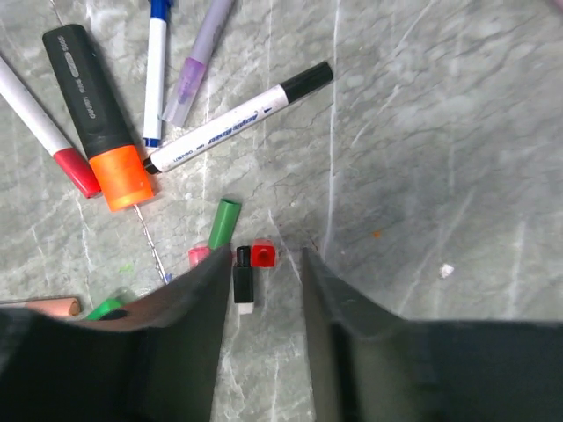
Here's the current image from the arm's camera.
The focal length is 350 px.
[request] am I lined up on the pink cap near column 69, row 158 to within 49 mm
[reply] nope
[request] Need the left-right offset of the slim white pen near column 278, row 97 wrt the fingertips. A rough figure will do. Tell me briefly.
[reply] Approximately 4 mm to the right.
[request] Which direction, left or right, aligns the end effector with the green end plug near column 230, row 208? Tell me briefly.
[reply] Hmm, left.
